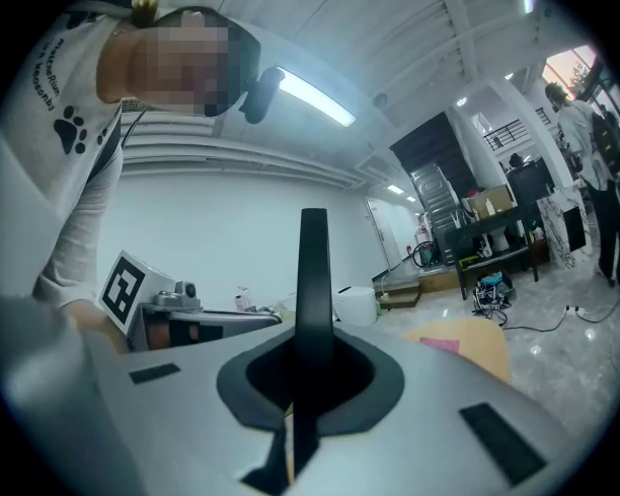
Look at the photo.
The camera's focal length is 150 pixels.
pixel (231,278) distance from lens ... 5.0 feet.
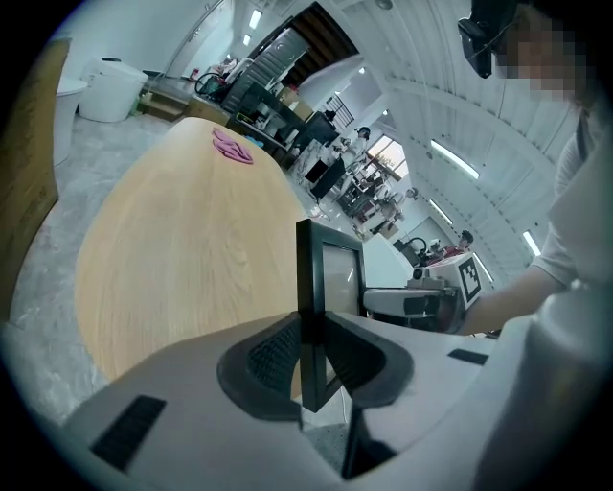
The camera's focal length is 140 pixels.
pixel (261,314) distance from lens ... 0.6 feet.
